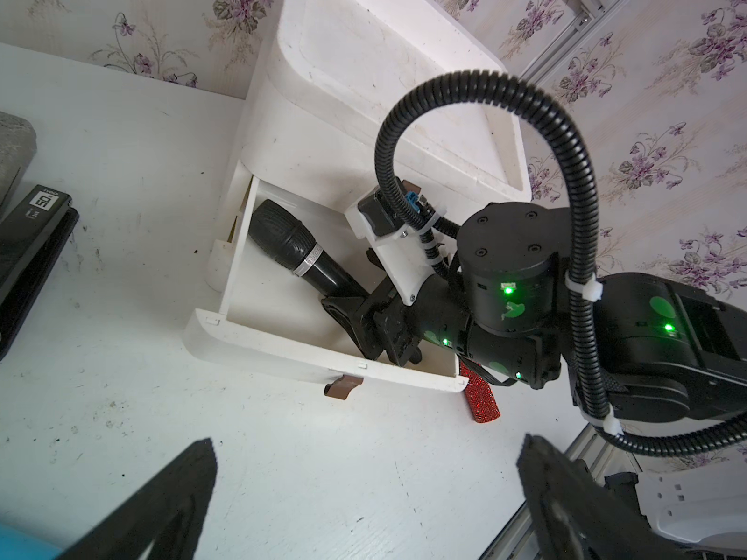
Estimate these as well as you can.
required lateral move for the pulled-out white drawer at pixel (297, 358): left
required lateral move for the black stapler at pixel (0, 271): left
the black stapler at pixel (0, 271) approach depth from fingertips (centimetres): 14.7
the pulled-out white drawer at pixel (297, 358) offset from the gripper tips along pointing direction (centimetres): 9.8
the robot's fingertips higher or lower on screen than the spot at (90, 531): higher
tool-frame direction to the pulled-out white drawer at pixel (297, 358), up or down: down
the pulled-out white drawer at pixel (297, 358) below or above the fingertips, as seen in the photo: above
